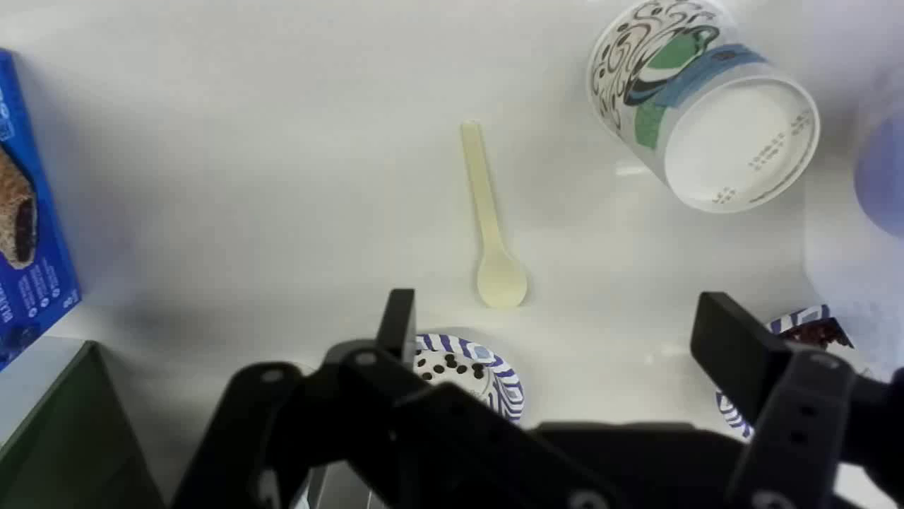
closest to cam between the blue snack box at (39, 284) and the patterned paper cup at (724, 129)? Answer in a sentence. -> The patterned paper cup is the nearer one.
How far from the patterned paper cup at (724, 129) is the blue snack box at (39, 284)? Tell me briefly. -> Estimated: 44.9 centimetres.
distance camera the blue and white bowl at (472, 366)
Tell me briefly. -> Roughly 44.4 centimetres.
